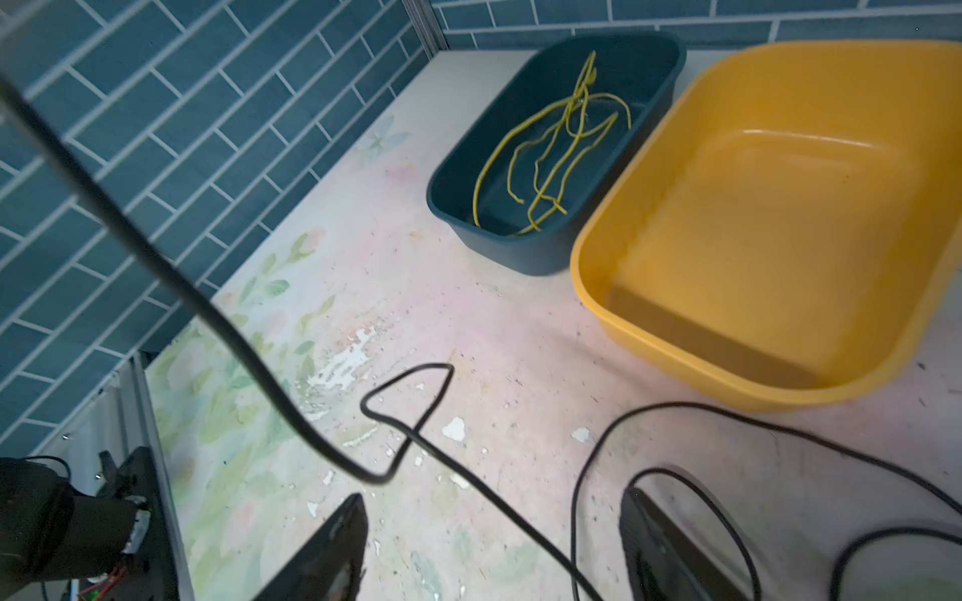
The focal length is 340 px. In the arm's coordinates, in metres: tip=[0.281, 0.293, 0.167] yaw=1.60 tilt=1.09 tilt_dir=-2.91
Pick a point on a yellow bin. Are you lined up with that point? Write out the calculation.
Yellow bin: pixel (766, 253)
Spot straight below the gripper: (576, 533)
Gap right in the picture: about 0.162 m
Gap up in the picture: about 0.157 m
Picture right, in the arm's axes = (cos(yaw), sin(yaw)) = (cos(1.60), sin(1.60)) = (-0.029, 1.000)
Picture up, in the arm's axes = (-sin(yaw), cos(yaw)) = (-1.000, -0.029)
Move = gap right * picture right + gap up * picture up = 0.162 * (-0.029, 1.000) + 0.157 * (-1.000, -0.029) = (-0.162, 0.157) m
Goal = tip + move = (0.281, 0.293) + (-0.162, 0.157) = (0.119, 0.450) m
Length of the move = sqrt((-0.162)^2 + 0.157^2) = 0.226 m
Lined up (within 0.02 m)? 0.226 >= 0.02, so no
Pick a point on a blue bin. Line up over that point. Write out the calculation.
Blue bin: pixel (639, 61)
Spot straight below the gripper: (576, 533)
Gap right in the picture: about 0.127 m
Gap up in the picture: about 0.364 m
Picture right, in the arm's axes = (cos(yaw), sin(yaw)) = (cos(1.60), sin(1.60)) = (-0.029, 1.000)
Picture up, in the arm's axes = (-sin(yaw), cos(yaw)) = (-1.000, -0.029)
Move = gap right * picture right + gap up * picture up = 0.127 * (-0.029, 1.000) + 0.364 * (-1.000, -0.029) = (-0.368, 0.116) m
Goal = tip + move = (0.281, 0.293) + (-0.368, 0.116) = (-0.087, 0.409) m
Length of the move = sqrt((-0.368)^2 + 0.116^2) = 0.386 m
Lined up before the move (within 0.02 m)? 0.386 >= 0.02, so no
